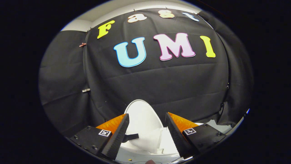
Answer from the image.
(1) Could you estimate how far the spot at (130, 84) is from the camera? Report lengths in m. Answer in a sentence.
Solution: In this image, the depth of the spot at (130, 84) is roughly 0.73 m.
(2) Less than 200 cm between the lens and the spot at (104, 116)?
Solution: Yes
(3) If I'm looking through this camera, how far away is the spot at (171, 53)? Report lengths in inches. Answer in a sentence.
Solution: Along the camera's viewing axis, the spot at (171, 53) is 24 in out.
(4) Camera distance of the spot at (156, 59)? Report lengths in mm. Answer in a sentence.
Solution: The distance between the lens and the spot at (156, 59) is 640 mm.
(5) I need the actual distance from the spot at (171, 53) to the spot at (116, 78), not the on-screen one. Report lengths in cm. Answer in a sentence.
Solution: Taking depth into account, the spot at (171, 53) and the spot at (116, 78) are 61 cm apart.
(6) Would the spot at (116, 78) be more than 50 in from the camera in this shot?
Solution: No
